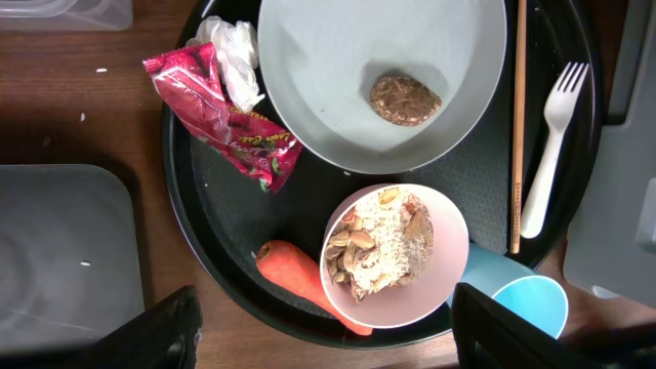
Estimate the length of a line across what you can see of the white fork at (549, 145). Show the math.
Physical size: about 16.0 cm
Edge pixels: (523, 236), (574, 62)
Size in pixels = sqrt((574 - 523)^2 + (236 - 62)^2) = 181 px
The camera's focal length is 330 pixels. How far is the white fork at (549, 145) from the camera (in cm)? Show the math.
Depth = focal length * physical size / size in pixels = 330 * 16.0 / 181 = 29.2 cm
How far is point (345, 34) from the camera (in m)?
0.25
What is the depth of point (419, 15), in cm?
25.4
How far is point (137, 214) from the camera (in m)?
0.26
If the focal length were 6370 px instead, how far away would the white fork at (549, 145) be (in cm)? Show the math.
Depth = focal length * physical size / size in pixels = 6370 * 16.0 / 181 = 563.1 cm
